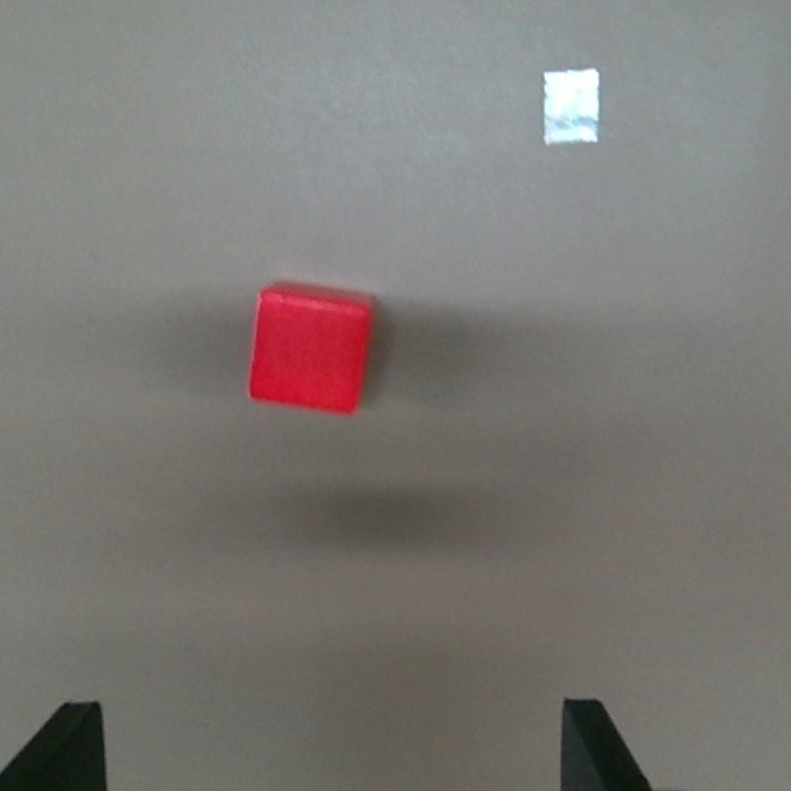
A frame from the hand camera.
Does the red block located at x=311, y=337 lie left or right of the jaws? -> left
Give me the range from the camera to the red block located at x=311, y=337. Roughly is fine. -> roughly 33 cm
